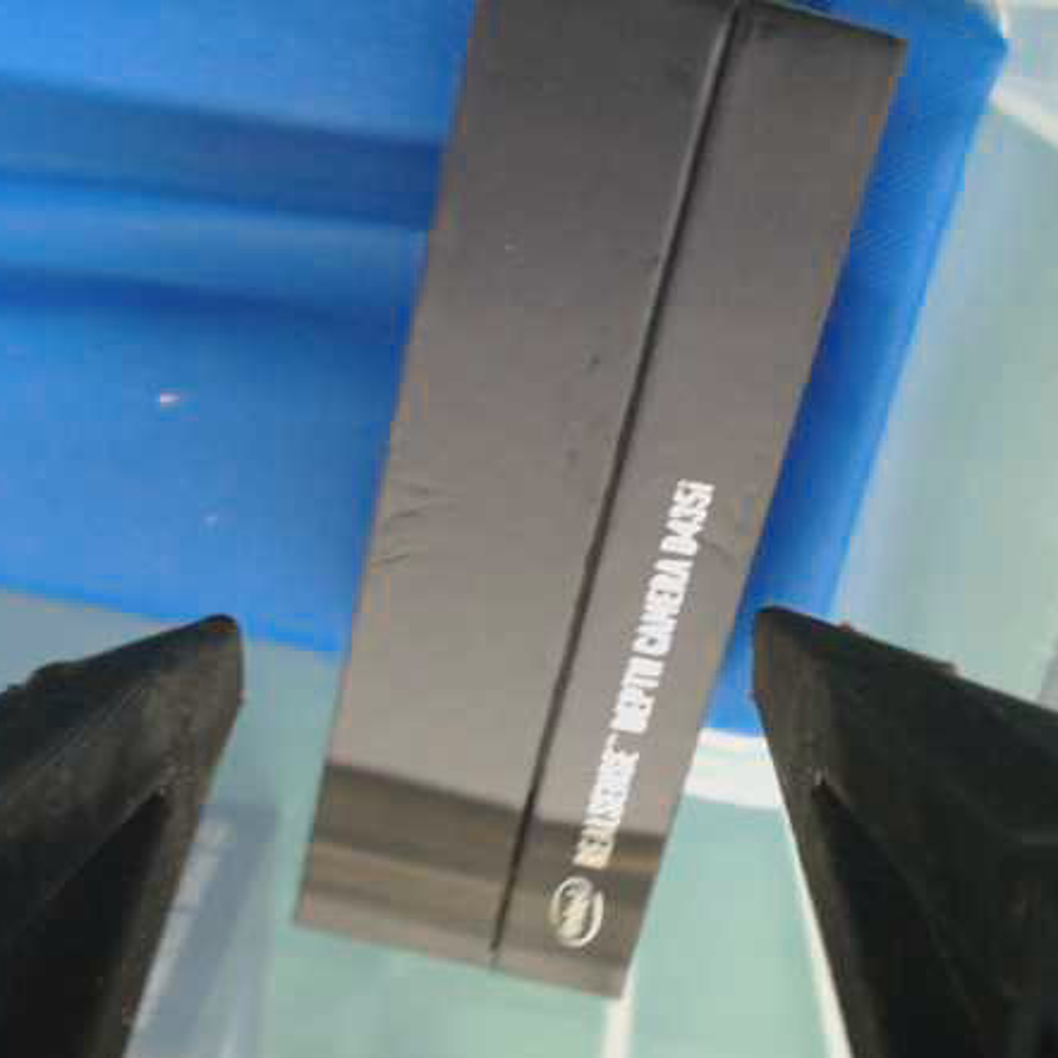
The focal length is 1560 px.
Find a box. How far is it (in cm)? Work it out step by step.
Position in the image: (661, 156)
Opposite edges: (393, 431), (761, 516)
Size in pixels = sqrt((761 - 393)^2 + (516 - 431)^2) = 378 px
Physical size ≈ 5.0 cm
Depth = focal length * physical size / size in pixels = 1560 * 5.0 / 378 = 20.6 cm
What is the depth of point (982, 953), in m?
0.106
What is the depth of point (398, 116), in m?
0.281
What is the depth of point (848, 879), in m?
0.133
